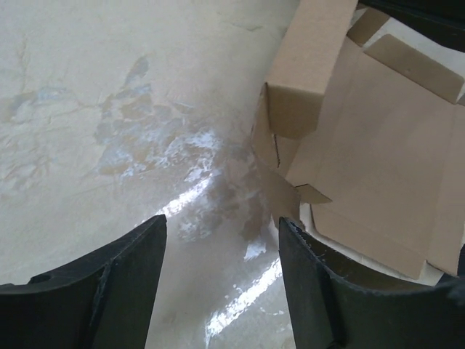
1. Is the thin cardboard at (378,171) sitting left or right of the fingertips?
right
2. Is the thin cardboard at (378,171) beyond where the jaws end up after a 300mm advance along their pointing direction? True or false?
false
